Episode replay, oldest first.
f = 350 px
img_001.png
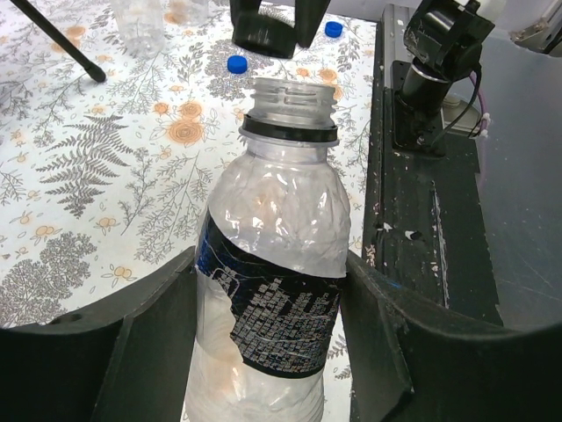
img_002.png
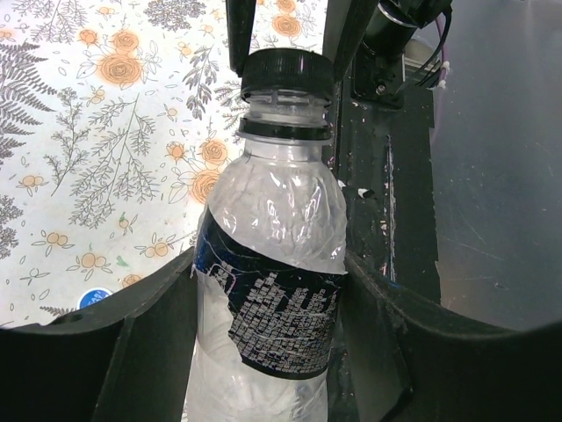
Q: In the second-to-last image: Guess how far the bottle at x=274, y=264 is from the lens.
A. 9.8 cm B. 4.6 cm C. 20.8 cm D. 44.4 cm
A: A
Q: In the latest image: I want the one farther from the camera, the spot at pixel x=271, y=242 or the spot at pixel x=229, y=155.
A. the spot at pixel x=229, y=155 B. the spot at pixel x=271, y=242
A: A
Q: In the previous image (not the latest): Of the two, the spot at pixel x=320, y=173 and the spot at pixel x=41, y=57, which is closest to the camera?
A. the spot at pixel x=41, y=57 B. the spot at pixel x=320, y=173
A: B
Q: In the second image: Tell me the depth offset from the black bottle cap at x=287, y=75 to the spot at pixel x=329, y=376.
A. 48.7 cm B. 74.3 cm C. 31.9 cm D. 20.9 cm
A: D
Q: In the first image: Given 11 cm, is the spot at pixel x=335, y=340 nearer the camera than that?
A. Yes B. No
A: A
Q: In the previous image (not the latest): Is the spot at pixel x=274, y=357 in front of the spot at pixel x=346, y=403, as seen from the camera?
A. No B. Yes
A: A
